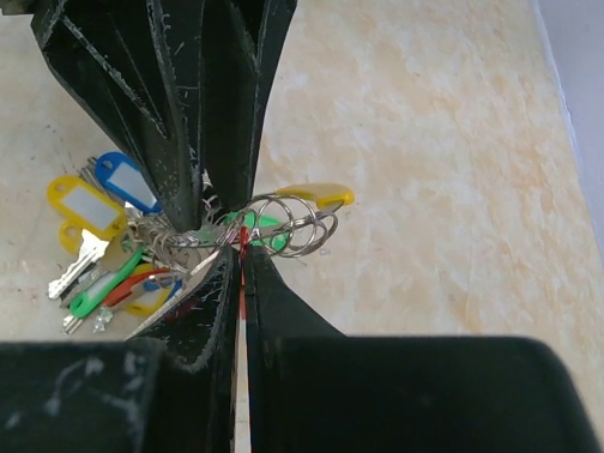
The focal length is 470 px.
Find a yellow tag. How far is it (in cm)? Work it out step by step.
Pixel: (76, 200)
Edge pixels: (50, 183), (119, 231)
Size in the image = sqrt((119 - 50)^2 + (231 - 183)^2) = 84 px
Actual size ≈ 4.6 cm
Depth = focal length * actual size / size in the image = 470 * 4.6 / 84 = 25.7 cm
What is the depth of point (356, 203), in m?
0.368
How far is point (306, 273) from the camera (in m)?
0.328
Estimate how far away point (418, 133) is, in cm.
42.7
